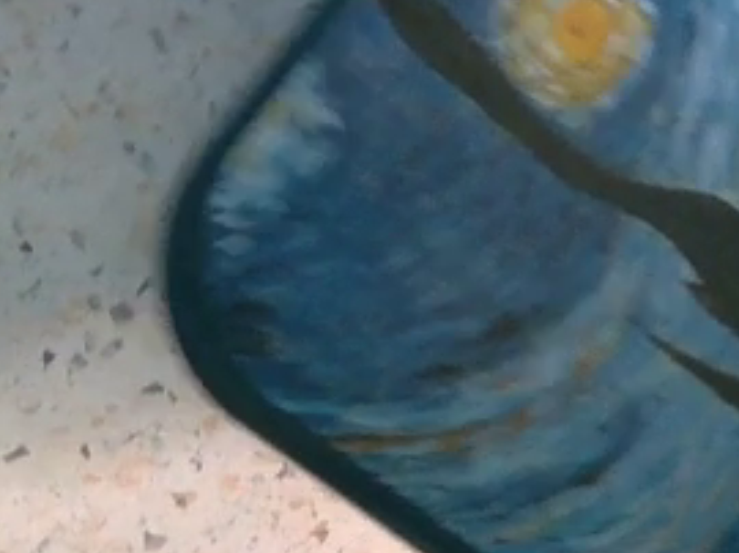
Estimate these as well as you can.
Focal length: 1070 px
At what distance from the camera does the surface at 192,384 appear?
155 millimeters.
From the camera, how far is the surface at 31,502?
152 millimeters.
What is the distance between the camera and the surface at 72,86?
153 millimeters.
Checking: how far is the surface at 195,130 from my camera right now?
155 millimeters.
